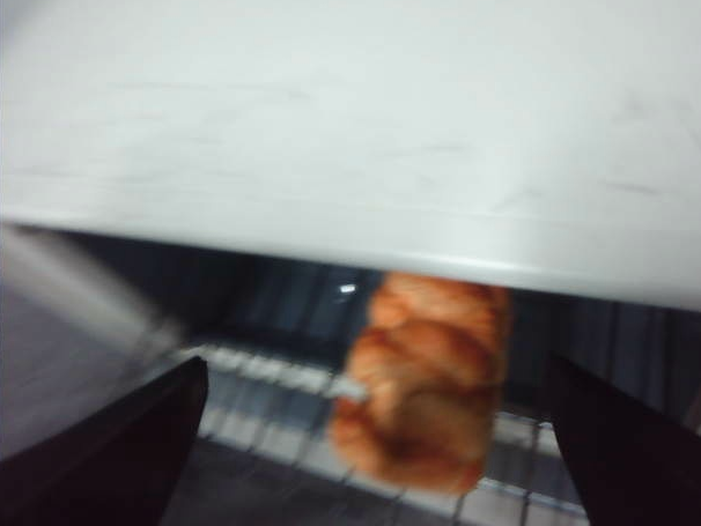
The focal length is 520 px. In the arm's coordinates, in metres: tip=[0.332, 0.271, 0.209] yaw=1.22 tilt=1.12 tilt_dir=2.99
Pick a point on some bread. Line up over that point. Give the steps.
Bread: at (425, 377)
Where the gripper would land: (447, 458)
Offset right in the picture ≈ -0.003 m
Offset up in the picture ≈ 0.022 m
Picture right, in the arm's axes = (cos(yaw), sin(yaw)) = (cos(1.22), sin(1.22)) = (0.344, 0.939)
Picture up, in the arm's axes = (-sin(yaw), cos(yaw)) = (-0.939, 0.344)
Move = offset right * picture right + offset up * picture up = -0.003 * (0.344, 0.939) + 0.022 * (-0.939, 0.344) = (-0.022, 0.005) m
Target = tip + move = (0.332, 0.271) + (-0.022, 0.005) = (0.310, 0.276) m
Distance to move = sqrt((-0.022)^2 + 0.005^2) = 0.023 m
Lined up to begin with (within 0.02 m)? 0.023 >= 0.02, so no
